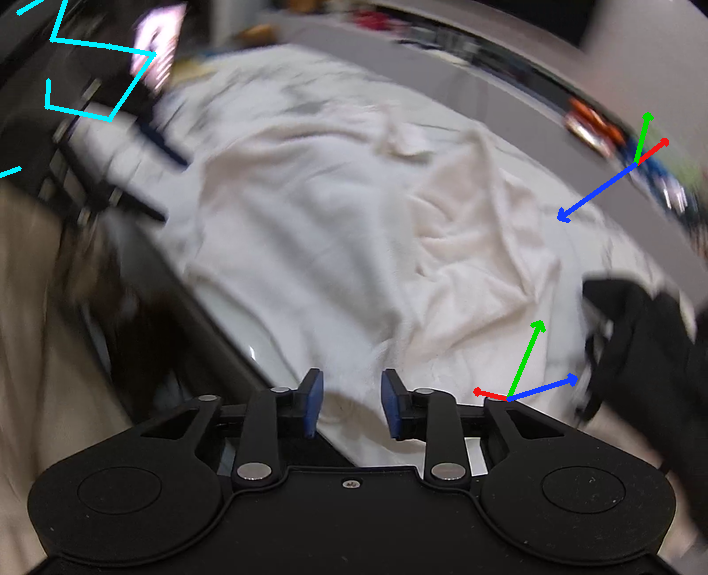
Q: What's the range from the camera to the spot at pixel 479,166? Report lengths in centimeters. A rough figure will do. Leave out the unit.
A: 30
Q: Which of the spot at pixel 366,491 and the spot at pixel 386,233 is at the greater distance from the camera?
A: spot at pixel 386,233
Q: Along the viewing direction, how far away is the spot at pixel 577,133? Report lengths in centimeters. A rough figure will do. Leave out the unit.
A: 104
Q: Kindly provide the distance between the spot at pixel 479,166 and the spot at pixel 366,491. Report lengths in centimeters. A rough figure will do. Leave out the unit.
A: 33
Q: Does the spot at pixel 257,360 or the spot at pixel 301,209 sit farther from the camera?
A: spot at pixel 301,209
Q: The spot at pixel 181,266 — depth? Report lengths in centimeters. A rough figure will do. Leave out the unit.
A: 25
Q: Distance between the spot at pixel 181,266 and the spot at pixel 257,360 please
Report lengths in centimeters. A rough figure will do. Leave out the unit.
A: 11
